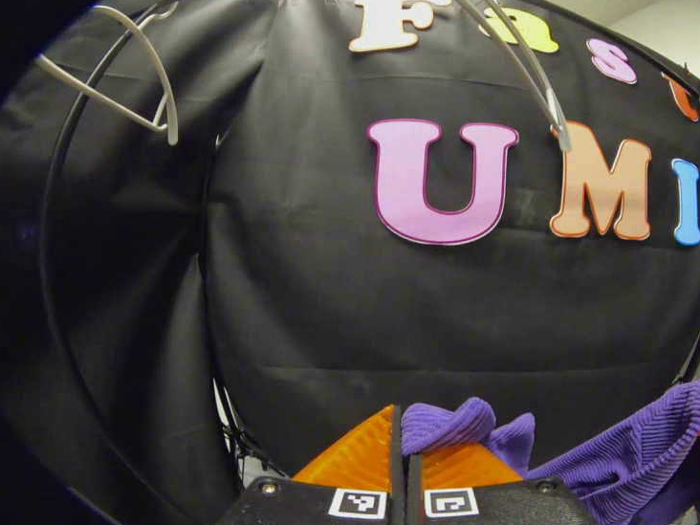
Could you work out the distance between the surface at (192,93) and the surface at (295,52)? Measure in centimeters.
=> 29.8 cm
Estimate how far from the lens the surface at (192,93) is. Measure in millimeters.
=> 438 mm
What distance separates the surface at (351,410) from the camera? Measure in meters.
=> 0.552 m
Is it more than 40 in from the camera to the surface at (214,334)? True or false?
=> False
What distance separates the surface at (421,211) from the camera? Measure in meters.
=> 0.557 m
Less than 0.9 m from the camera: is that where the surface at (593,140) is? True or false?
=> True
